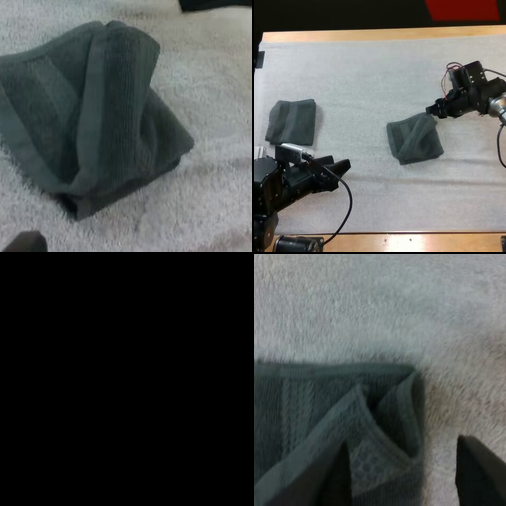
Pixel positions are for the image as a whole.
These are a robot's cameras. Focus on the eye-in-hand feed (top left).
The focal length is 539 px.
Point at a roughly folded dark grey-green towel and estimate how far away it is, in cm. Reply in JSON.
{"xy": [87, 113], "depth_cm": 35.7}
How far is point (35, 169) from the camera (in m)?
0.327
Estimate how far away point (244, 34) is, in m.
0.536
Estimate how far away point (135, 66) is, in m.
0.391
